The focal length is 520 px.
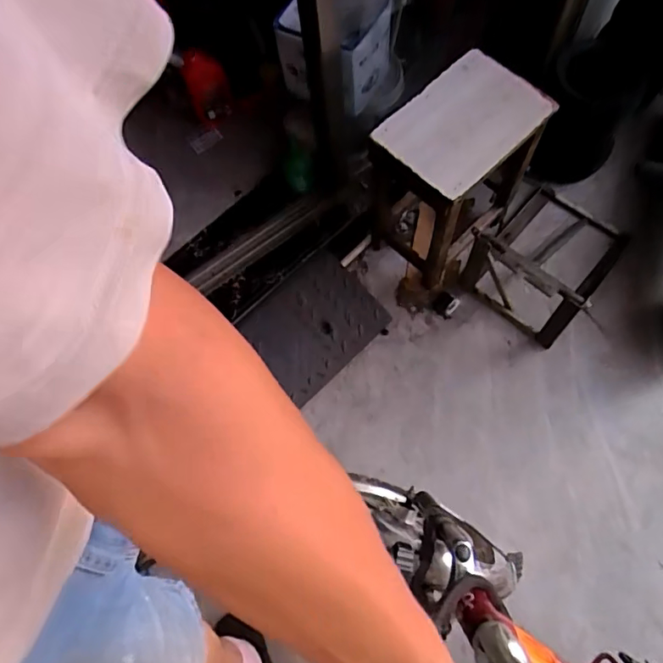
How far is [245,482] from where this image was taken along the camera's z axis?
0.195m

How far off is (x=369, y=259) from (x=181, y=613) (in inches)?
37.26

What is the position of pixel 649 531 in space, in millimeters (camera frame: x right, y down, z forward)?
(677, 425, 1115)

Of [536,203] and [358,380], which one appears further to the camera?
[536,203]

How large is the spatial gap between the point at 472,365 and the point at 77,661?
3.303ft

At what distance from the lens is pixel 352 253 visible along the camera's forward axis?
1386 millimetres

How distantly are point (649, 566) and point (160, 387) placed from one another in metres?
1.250

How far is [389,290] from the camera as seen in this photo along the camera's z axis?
137.1 cm

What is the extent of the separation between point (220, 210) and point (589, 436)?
1090 millimetres

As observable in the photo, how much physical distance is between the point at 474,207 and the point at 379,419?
2.059ft

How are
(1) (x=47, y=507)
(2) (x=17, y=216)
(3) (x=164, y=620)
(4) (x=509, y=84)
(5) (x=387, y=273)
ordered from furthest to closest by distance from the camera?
(5) (x=387, y=273) → (4) (x=509, y=84) → (3) (x=164, y=620) → (1) (x=47, y=507) → (2) (x=17, y=216)

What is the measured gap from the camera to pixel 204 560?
20.7 cm

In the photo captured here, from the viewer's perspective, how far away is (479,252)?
1.139 metres

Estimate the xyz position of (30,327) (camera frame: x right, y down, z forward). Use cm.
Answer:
(-7.3, -0.1, 12.8)

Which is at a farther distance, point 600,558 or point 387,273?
point 387,273

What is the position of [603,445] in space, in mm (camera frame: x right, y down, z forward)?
(622, 261, 1200)

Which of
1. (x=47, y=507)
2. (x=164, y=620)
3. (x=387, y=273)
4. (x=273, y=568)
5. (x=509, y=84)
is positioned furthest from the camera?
(x=387, y=273)

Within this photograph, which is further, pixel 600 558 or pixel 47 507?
pixel 600 558

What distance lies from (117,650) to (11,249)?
55.1 centimetres

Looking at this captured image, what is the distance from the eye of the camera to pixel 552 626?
3.417 feet

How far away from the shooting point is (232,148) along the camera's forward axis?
1.480m

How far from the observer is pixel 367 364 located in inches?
49.58

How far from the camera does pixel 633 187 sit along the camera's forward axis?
1.342m
